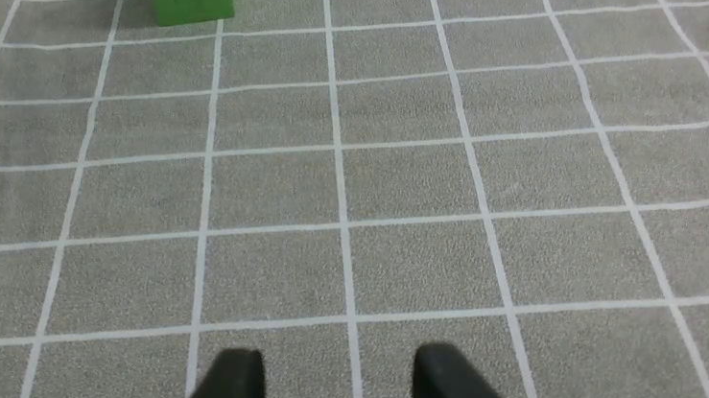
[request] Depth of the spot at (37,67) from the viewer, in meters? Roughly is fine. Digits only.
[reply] 0.37
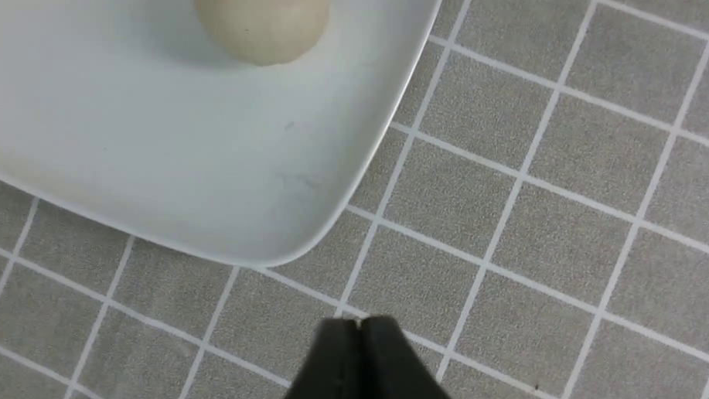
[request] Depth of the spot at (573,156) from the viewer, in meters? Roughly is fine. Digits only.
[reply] 0.30
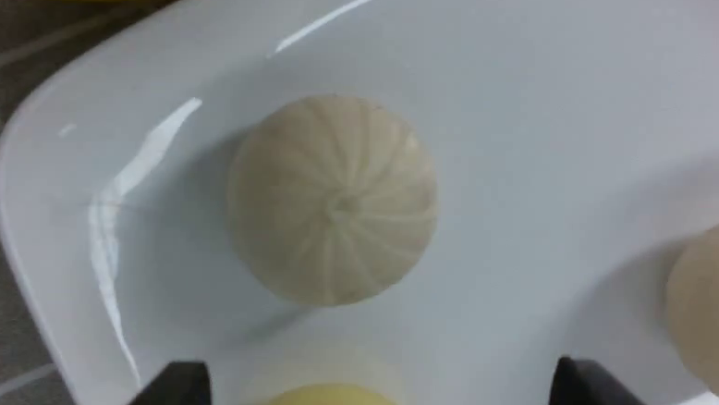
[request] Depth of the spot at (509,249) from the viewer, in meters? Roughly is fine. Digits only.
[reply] 0.23
